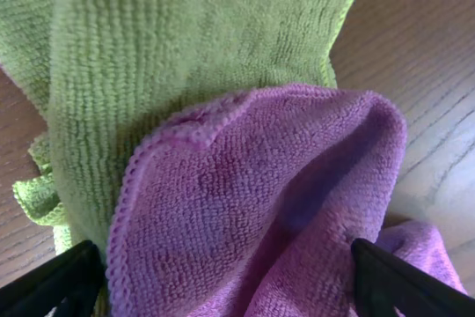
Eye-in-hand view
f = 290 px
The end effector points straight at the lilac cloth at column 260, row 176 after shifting 0.01 m right and 0.03 m up.
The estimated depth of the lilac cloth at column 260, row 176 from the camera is 0.09 m.
